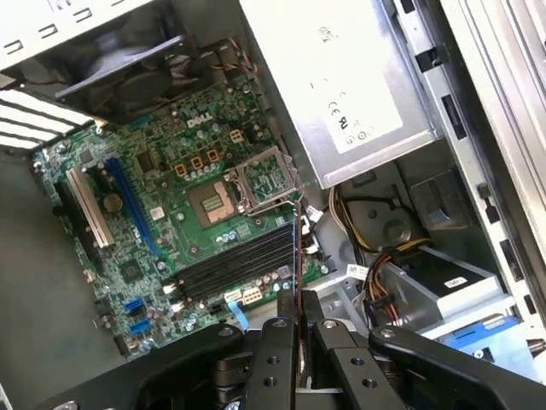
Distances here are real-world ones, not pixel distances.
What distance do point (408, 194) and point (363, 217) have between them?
0.176ft

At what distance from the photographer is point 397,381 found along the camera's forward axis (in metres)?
0.100

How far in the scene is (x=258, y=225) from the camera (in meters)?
0.355

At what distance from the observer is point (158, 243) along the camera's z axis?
0.358 metres

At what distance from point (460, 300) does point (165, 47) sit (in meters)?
0.241

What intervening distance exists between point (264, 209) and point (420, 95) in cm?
18.6

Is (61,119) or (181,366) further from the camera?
(61,119)

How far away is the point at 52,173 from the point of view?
1.168ft

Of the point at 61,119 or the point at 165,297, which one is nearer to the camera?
the point at 61,119

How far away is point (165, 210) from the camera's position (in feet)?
1.170

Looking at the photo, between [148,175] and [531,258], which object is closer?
[531,258]

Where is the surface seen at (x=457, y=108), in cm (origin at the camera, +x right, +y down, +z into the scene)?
(10.7, -5.8, 19.4)

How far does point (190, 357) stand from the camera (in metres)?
0.095

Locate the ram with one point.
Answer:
(297,247)

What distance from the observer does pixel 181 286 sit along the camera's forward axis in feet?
1.160

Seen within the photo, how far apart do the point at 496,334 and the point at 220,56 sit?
294 mm

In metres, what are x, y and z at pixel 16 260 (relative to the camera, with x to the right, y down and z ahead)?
(-0.225, 0.045, 0.291)

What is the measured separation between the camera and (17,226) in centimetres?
30.7
